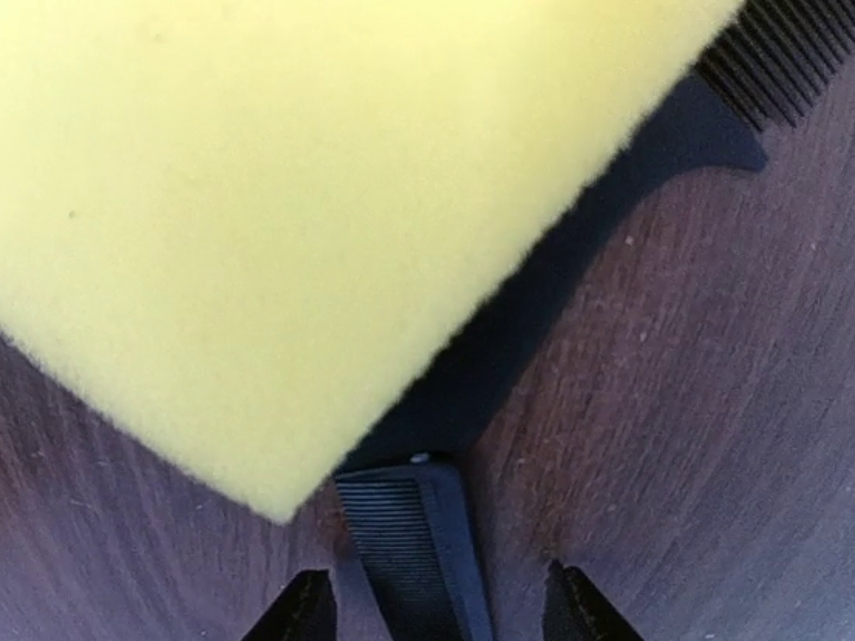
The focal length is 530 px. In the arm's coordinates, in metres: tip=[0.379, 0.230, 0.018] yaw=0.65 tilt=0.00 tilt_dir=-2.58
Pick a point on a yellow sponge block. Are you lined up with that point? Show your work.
Yellow sponge block: at (285, 179)
Where the gripper would land: (438, 592)
Error right in the image ≈ -0.010 m
Error up in the image ≈ 0.082 m
Image right, in the arm's axes = (cos(yaw), sin(yaw)) = (cos(0.65), sin(0.65)) = (0.796, 0.605)
Image up, in the arm's axes = (-sin(yaw), cos(yaw)) = (-0.605, 0.796)
Move = error right × image right + error up × image up = -0.010 × (0.796, 0.605) + 0.082 × (-0.605, 0.796) = (-0.058, 0.059) m
New position = tip + move = (0.379, 0.230) + (-0.058, 0.059) = (0.321, 0.289) m
Distance to move = √((-0.058)² + 0.059²) = 0.083 m
Lined up (within 0.02 m)? 0.083 ≥ 0.02, so no
